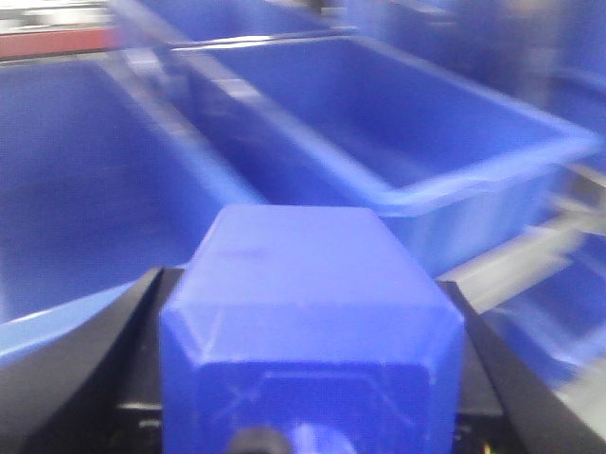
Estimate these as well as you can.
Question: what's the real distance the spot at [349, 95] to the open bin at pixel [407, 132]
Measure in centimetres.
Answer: 15.4 centimetres

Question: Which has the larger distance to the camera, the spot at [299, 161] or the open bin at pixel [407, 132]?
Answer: the open bin at pixel [407, 132]

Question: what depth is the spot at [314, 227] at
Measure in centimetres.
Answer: 10.7 centimetres

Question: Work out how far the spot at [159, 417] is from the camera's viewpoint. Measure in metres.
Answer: 0.077 metres

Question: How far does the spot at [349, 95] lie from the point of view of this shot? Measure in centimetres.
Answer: 88.9 centimetres

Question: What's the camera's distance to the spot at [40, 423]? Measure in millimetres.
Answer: 60 millimetres

